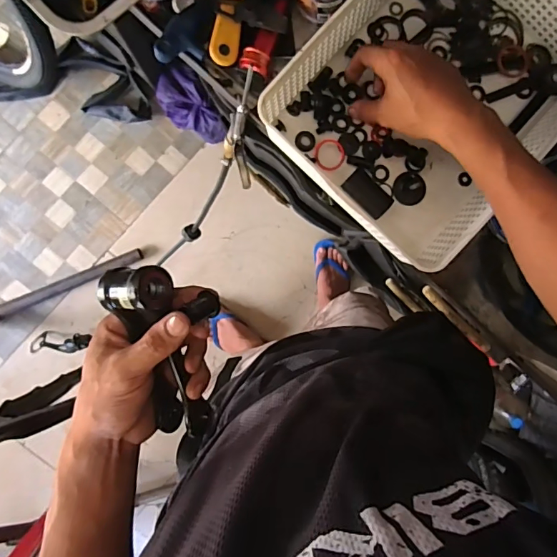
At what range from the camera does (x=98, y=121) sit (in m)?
1.355

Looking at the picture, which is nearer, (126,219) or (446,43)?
(446,43)

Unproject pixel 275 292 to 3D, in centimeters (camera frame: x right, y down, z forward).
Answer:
(-0.1, 4.2, 142.0)

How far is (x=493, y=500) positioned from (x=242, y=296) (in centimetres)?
121.1

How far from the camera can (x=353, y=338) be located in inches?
22.87

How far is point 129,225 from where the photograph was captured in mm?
1400

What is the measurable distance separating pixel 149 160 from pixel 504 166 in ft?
3.930

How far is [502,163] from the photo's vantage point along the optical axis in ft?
1.171

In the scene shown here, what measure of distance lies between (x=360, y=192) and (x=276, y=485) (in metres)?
0.301

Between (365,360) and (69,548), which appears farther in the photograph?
(365,360)

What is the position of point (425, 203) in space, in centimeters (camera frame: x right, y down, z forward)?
(17.6, -8.9, 50.6)

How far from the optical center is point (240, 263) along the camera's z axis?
1413mm

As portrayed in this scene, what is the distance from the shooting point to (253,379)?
1.761 feet

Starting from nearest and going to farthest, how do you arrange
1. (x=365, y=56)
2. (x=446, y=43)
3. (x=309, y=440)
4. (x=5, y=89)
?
(x=309, y=440), (x=365, y=56), (x=446, y=43), (x=5, y=89)

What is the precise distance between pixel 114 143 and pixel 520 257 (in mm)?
1267

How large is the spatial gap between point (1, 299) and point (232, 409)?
3.825 feet

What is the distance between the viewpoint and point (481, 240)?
20.66 inches

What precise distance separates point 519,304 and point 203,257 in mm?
1035

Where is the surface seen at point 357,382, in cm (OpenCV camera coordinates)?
(8.3, 10.6, 45.7)

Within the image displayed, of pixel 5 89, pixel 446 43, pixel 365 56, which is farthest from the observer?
pixel 5 89

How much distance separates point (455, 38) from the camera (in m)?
0.485

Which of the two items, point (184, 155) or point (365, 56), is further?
point (184, 155)

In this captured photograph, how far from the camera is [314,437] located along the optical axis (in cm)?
35.9
